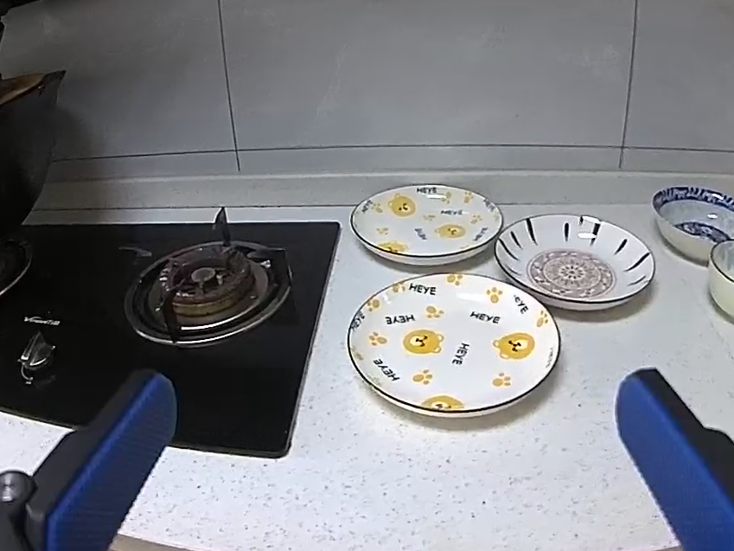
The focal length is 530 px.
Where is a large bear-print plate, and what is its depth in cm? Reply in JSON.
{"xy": [453, 345], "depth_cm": 51.7}
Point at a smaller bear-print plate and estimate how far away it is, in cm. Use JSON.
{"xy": [427, 222], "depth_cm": 75.0}
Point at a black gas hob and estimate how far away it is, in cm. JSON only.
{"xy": [120, 317], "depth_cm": 56.2}
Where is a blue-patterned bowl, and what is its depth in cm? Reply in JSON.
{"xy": [708, 222], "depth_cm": 70.1}
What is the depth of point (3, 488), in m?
0.060
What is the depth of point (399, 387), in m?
0.467
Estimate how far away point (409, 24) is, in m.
0.699
